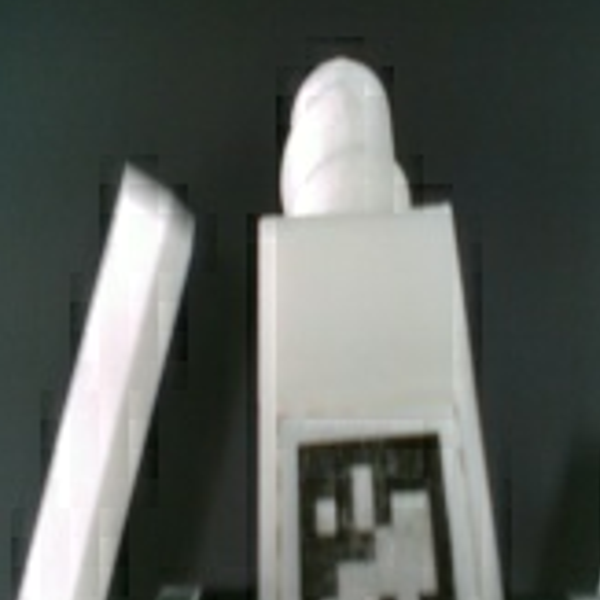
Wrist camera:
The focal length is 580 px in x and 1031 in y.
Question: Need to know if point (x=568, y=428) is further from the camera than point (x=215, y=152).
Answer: no

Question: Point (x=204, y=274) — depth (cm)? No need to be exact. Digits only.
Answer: 26

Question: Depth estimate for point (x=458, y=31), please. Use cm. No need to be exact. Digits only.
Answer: 26

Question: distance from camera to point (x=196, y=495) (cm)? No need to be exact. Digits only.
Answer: 25

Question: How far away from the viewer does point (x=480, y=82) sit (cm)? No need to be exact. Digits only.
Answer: 26

